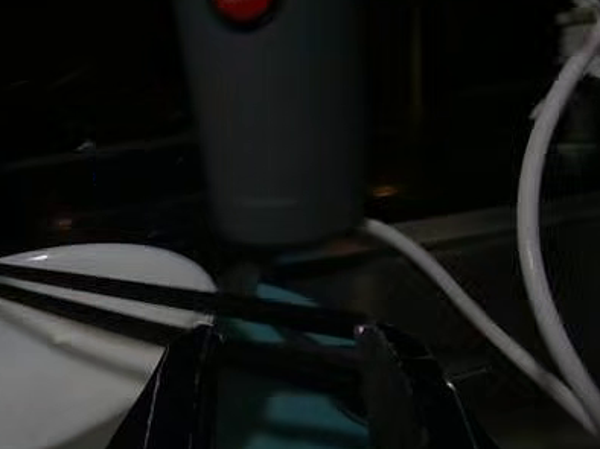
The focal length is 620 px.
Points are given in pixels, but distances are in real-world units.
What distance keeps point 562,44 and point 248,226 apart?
277 millimetres

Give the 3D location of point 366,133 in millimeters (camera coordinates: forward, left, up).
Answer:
(427, -43, 60)

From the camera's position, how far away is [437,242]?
1.498 feet

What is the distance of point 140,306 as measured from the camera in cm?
23.5

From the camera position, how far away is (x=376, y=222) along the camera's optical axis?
1.448 feet

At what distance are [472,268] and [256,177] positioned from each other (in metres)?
0.175

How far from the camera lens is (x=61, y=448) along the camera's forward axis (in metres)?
0.158

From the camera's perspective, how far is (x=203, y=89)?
0.380m

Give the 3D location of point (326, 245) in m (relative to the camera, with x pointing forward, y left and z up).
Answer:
(0.443, -0.018, -0.015)

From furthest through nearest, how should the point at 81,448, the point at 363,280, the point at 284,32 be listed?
the point at 363,280
the point at 284,32
the point at 81,448

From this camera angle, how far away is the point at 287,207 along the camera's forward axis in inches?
15.59

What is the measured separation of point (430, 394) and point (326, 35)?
0.313 meters

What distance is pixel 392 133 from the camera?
1.504 ft

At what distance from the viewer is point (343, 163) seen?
0.405 m

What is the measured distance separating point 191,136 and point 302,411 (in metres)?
0.333

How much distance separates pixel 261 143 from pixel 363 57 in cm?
8.8

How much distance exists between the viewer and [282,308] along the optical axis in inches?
7.35

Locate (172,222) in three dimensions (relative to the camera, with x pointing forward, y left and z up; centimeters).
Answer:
(46.7, 9.7, 0.1)

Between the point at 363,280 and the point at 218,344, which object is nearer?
the point at 218,344

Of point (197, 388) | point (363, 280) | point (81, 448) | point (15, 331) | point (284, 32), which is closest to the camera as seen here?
point (197, 388)

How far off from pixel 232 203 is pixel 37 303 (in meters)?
0.182

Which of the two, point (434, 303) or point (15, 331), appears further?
point (434, 303)

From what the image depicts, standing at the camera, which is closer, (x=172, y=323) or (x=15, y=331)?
(x=172, y=323)
